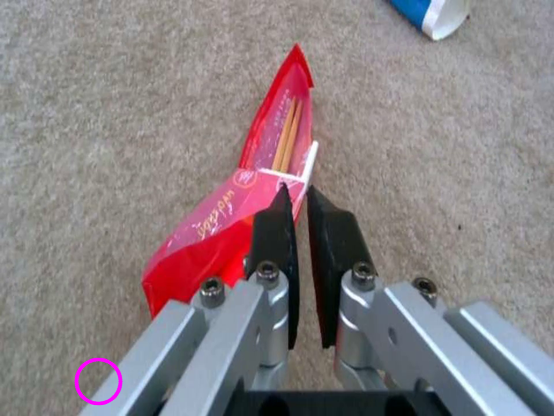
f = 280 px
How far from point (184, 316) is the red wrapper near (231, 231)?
9.8 cm.
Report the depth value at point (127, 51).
27.1 cm.
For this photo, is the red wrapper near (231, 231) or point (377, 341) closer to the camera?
Point (377, 341).
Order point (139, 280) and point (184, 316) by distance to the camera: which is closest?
Point (184, 316).
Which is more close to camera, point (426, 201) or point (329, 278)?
Point (329, 278).
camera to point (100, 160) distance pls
22.0 cm.
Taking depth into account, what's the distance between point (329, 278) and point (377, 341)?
2.1 cm.
